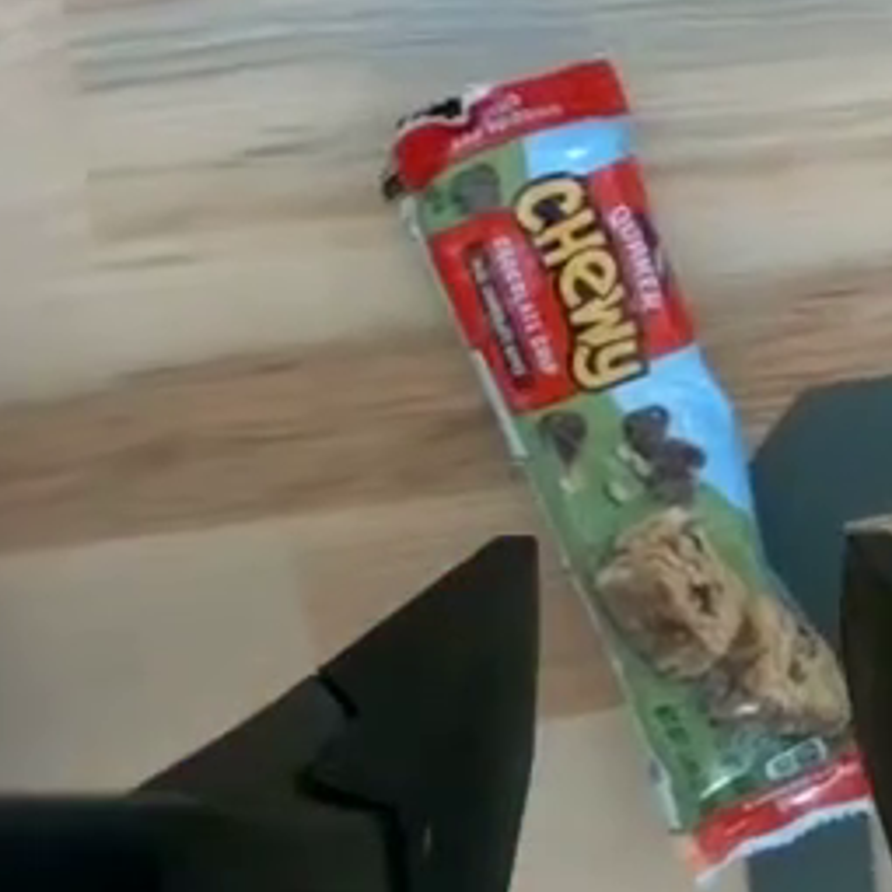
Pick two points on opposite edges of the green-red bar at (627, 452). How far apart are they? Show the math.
Actual size ≈ 13.7 cm
Endpoints: (481, 86), (783, 839)
Apparent size = √((783 − 481)² + (839 − 86)²) = 811 px
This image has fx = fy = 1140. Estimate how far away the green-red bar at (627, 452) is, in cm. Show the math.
Depth = focal length × actual size ÷ apparent size = 1140 × 13.7 ÷ 811 = 19.3 cm
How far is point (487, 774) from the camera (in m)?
0.080
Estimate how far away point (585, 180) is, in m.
0.179
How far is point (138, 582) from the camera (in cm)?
19.4
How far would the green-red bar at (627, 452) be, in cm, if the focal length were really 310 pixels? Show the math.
Depth = focal length × actual size ÷ apparent size = 310 × 13.7 ÷ 811 = 5.2 cm
